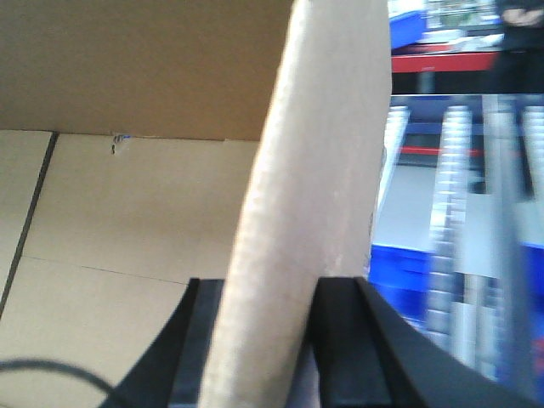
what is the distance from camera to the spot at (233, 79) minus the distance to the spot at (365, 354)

The depth gap between the spot at (365, 354) and the farther spot at (233, 79) is 18.6cm.

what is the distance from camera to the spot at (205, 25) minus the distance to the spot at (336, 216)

The depth gap between the spot at (336, 216) and the farther spot at (205, 25) is 9.6cm.

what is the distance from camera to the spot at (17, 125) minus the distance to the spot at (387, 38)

The depth gap between the spot at (387, 38) and the farther spot at (17, 125) is 23.4cm.

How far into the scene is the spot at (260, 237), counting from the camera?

From the viewpoint of this photo, the spot at (260, 237) is 7.5cm away.

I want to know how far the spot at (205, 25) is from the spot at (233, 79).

The actual distance between the spot at (205, 25) and the spot at (233, 79) is close to 5.2cm.

